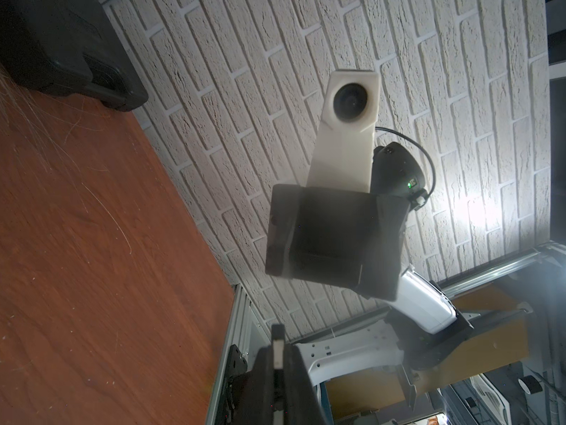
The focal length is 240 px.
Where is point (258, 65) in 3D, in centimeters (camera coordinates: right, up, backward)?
(-5.8, 31.6, -55.8)

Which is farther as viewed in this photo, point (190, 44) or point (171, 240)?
point (190, 44)

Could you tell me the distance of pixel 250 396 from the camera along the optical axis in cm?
6.6

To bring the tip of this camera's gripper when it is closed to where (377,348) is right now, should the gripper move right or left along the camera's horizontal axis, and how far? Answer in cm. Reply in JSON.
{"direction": "right", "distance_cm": 16.9}

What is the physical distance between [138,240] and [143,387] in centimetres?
20.6

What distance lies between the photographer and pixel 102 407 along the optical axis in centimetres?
24.7

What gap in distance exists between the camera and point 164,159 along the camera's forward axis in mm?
618

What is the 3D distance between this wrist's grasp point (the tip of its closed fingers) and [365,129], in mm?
143

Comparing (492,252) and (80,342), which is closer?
(80,342)

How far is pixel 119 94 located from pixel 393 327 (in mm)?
652

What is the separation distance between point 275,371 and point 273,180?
57.9 centimetres

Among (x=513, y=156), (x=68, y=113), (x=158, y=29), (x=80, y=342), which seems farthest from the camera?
(x=513, y=156)

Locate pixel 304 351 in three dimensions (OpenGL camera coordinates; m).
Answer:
(0.039, -0.242, -0.434)

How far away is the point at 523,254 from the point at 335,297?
579 millimetres

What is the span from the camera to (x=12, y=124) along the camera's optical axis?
281 mm

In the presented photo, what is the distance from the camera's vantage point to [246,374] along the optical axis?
1.539 ft

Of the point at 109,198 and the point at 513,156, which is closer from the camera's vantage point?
the point at 109,198

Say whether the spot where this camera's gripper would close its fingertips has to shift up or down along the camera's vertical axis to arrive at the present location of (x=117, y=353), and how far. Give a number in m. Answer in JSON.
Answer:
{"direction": "down", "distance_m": 0.110}

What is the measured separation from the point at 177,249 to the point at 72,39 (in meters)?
0.35

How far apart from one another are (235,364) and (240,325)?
0.364 ft

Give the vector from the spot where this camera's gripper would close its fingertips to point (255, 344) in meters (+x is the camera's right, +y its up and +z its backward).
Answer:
(-0.077, -0.291, -0.559)

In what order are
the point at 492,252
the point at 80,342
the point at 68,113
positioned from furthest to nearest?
1. the point at 492,252
2. the point at 68,113
3. the point at 80,342

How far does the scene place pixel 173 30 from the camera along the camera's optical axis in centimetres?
53.5

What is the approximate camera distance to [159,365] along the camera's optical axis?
337 millimetres

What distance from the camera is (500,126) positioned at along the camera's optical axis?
0.61m

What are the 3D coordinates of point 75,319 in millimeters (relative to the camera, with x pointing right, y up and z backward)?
(-231, -112, -259)

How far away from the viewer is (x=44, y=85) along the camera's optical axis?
31.8 centimetres
